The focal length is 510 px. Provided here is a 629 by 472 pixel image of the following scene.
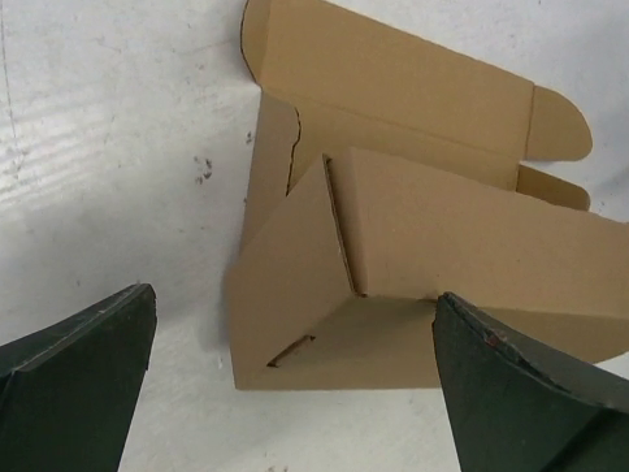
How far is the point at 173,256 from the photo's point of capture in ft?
0.722

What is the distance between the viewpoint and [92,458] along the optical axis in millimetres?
108

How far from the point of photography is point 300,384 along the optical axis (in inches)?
8.22

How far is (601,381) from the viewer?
0.270 ft

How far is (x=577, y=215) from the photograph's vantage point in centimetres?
20.8

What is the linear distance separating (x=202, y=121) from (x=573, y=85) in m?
0.250

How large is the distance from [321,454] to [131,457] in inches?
3.72

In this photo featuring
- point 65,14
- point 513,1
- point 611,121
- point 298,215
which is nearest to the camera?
point 298,215

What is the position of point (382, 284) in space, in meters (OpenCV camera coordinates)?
(0.019, 0.013, 0.143)

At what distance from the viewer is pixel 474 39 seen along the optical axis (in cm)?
29.3

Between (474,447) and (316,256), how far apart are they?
0.237 feet

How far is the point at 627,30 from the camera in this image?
0.357 meters

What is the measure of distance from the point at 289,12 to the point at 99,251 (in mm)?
138

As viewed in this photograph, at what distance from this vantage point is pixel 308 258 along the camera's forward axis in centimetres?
16.4

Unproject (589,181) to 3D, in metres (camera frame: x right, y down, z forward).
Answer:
(0.186, -0.037, 0.347)

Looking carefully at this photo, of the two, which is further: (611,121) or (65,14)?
(611,121)

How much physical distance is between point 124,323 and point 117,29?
0.136 m

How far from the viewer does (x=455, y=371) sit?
12.4 cm

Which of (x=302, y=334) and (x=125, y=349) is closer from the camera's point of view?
(x=125, y=349)

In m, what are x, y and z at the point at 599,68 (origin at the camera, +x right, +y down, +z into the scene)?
(0.193, -0.113, 0.346)

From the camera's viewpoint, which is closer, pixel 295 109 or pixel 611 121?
pixel 295 109

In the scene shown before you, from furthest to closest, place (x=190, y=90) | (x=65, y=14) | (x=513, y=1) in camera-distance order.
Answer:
(x=513, y=1) → (x=190, y=90) → (x=65, y=14)

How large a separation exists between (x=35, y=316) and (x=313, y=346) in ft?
0.365
